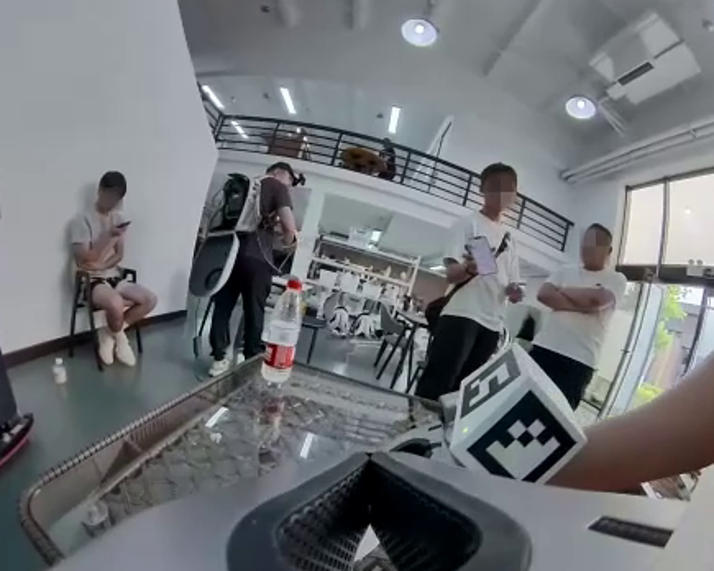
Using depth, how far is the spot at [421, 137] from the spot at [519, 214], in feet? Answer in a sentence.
The distance separating the spot at [421, 137] and the spot at [519, 214] is roughly 10.5 ft.
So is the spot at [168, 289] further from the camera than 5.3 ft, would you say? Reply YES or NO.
YES.
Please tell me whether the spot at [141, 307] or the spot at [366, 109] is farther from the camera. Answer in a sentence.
Depth comparison of the spot at [141, 307] and the spot at [366, 109]: the farther is the spot at [366, 109].
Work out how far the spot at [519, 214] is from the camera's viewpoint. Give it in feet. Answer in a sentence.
The range from the camera to the spot at [519, 214] is 14.5 ft.
